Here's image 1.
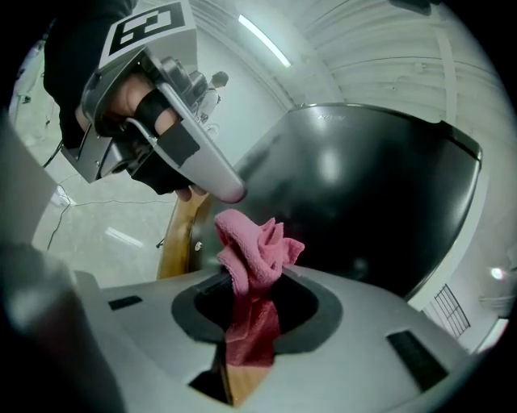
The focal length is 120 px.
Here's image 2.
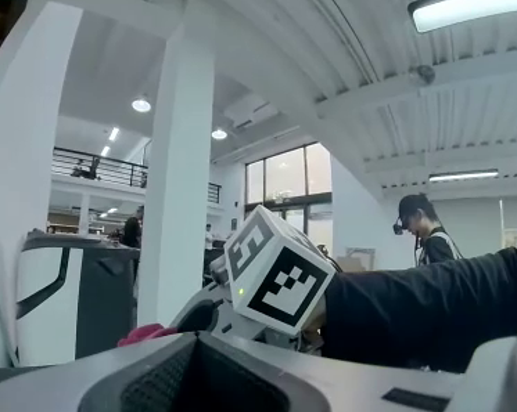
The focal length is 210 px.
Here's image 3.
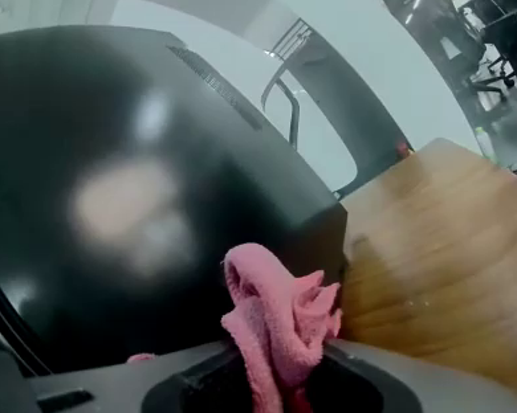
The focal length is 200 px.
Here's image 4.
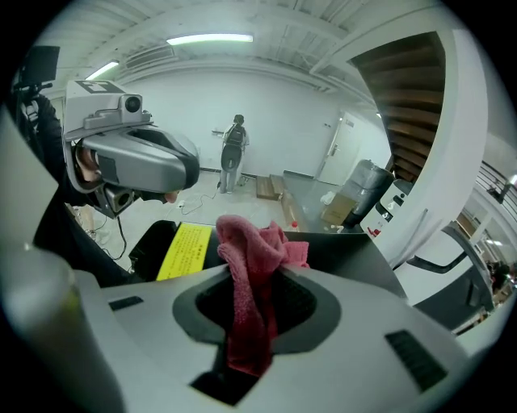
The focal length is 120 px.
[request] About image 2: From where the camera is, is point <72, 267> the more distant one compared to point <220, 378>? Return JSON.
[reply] {"answer": true}
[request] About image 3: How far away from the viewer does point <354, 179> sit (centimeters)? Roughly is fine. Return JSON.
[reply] {"answer_cm": 119}
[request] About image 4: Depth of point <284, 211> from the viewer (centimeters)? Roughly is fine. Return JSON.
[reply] {"answer_cm": 226}
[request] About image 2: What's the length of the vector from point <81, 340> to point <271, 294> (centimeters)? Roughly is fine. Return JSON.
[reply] {"answer_cm": 127}
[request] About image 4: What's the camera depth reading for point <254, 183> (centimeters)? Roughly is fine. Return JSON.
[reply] {"answer_cm": 304}
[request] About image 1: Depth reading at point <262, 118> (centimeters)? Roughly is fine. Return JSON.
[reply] {"answer_cm": 279}
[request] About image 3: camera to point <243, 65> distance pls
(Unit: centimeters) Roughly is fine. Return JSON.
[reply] {"answer_cm": 216}
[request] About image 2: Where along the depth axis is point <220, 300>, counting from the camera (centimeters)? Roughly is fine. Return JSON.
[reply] {"answer_cm": 20}
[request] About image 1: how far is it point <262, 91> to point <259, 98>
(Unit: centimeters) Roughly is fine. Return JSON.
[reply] {"answer_cm": 21}
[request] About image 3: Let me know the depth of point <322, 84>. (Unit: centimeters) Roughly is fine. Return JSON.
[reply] {"answer_cm": 102}
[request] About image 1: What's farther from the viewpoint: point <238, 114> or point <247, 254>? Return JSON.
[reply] {"answer": "point <238, 114>"}
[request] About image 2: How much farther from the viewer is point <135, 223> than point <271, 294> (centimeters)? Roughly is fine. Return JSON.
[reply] {"answer_cm": 271}
